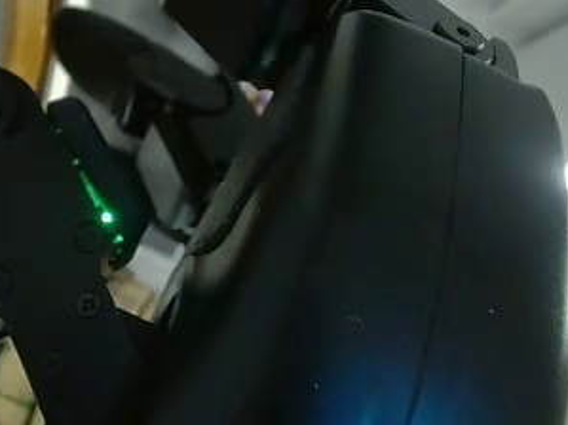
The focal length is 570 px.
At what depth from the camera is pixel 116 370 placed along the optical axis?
68mm

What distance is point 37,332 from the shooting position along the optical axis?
67mm

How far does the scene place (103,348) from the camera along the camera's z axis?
0.225ft

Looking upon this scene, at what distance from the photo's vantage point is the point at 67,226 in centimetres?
7.1
